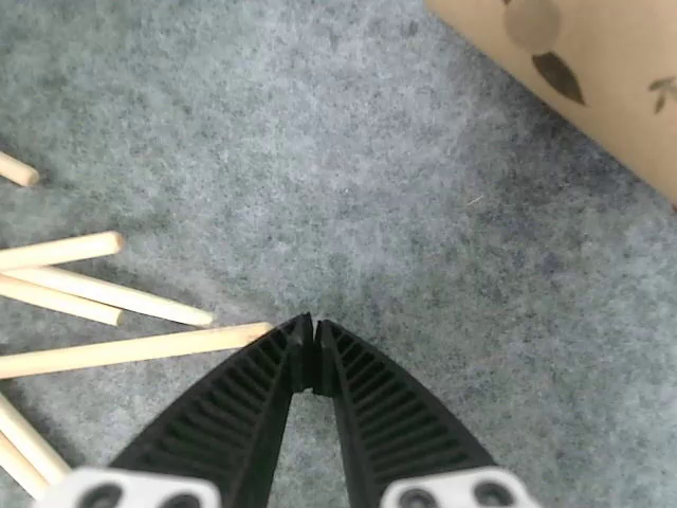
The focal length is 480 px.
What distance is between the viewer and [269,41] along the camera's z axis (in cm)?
14.3

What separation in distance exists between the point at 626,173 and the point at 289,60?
0.105 metres

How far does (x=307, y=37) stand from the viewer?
14.3cm

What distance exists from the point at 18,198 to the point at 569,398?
16.6cm

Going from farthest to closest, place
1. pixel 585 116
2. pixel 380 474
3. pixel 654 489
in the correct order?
pixel 654 489
pixel 585 116
pixel 380 474

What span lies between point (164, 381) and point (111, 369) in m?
0.015

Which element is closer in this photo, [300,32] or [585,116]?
[585,116]

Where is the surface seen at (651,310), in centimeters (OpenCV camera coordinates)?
(8.6, 1.6, 13.6)

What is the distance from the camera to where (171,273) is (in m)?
0.136

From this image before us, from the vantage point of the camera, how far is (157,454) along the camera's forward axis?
0.081 m

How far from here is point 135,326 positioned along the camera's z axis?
0.134 m

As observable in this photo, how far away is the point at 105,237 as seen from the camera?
0.124 metres

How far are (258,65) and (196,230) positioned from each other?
52 mm

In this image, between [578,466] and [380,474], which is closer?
[380,474]

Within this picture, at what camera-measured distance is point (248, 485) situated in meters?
0.081

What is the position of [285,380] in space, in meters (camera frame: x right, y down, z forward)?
(-0.015, 0.029, 0.109)

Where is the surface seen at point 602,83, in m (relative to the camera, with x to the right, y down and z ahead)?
(0.052, -0.035, 0.098)

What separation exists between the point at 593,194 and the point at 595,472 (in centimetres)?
7.8

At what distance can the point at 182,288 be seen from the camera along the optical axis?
0.445ft

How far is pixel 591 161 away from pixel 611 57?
0.055 meters

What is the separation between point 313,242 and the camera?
0.137 metres

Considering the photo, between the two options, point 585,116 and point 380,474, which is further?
point 585,116

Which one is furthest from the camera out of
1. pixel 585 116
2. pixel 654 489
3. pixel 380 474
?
pixel 654 489
